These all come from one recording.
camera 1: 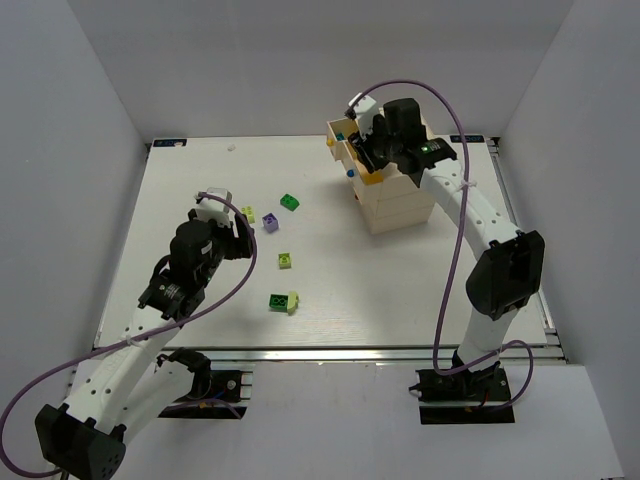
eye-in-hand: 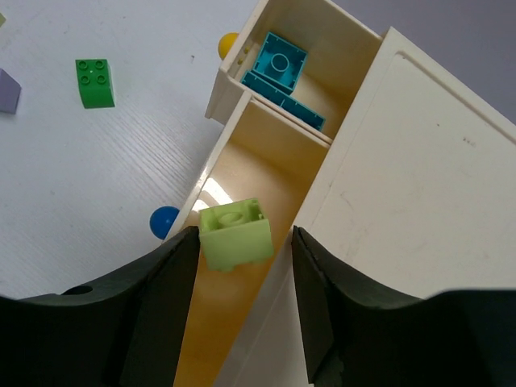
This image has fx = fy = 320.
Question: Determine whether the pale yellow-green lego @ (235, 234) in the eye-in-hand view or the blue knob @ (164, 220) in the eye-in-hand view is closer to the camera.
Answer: The pale yellow-green lego

